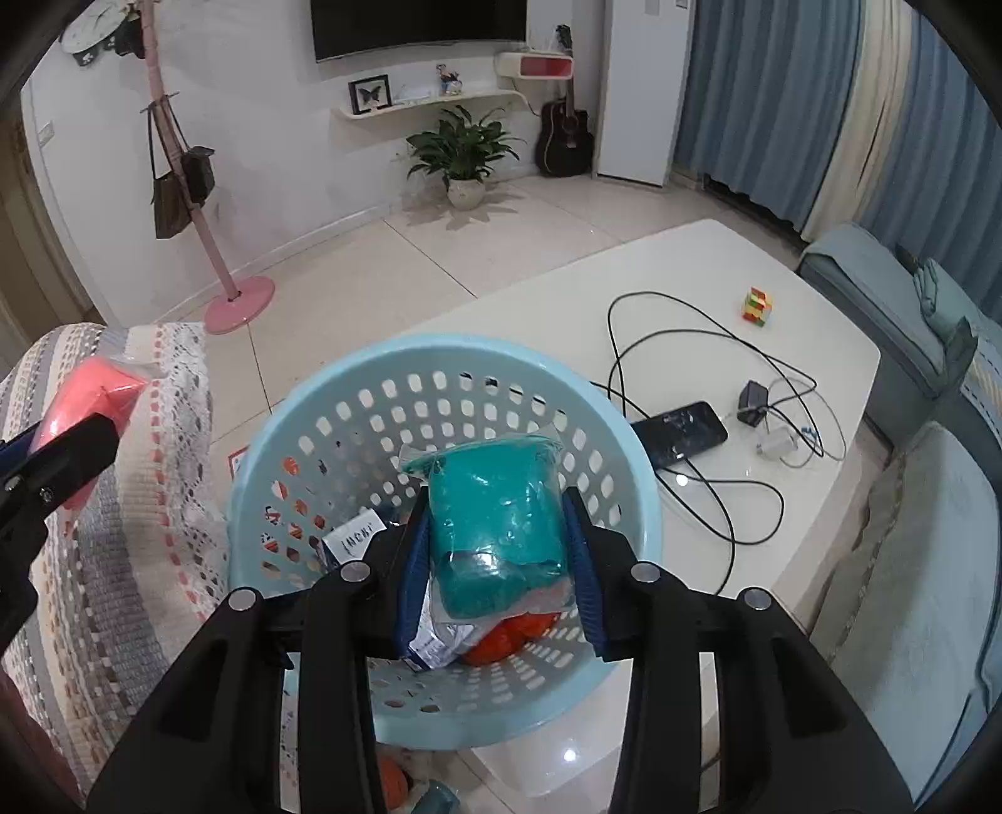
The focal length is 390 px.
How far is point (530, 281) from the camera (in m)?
0.738
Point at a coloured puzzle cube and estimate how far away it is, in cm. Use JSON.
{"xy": [756, 309], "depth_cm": 65.6}
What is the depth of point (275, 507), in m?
0.229
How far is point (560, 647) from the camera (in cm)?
20.5
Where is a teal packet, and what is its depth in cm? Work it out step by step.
Position in the image: (499, 530)
Opposite edges: (430, 537), (564, 520)
Size in pixels = sqrt((564 - 430)^2 + (537 - 520)^2) = 135 px
True size ≈ 3.5 cm
Distance = focal length * true size / size in pixels = 390 * 3.5 / 135 = 10.1 cm
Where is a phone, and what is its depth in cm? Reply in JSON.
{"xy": [673, 436], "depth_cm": 50.6}
